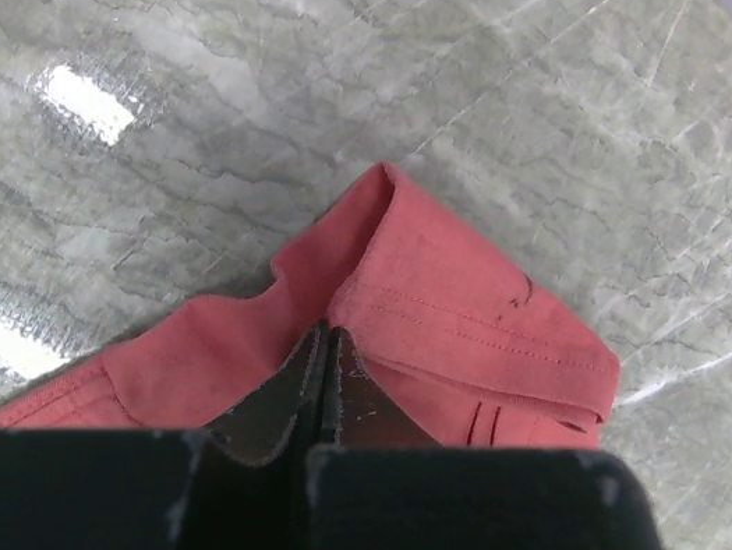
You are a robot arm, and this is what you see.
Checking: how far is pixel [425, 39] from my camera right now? About 6.1 inches.
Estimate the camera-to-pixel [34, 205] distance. About 5.2 inches.
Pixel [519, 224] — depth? About 7.0 inches.
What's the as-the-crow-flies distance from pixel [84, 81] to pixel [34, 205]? About 1.3 inches.
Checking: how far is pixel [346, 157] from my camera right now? About 6.1 inches.
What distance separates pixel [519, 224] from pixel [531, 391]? About 2.1 inches.
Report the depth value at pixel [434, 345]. About 6.4 inches.
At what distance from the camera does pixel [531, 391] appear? About 6.9 inches.
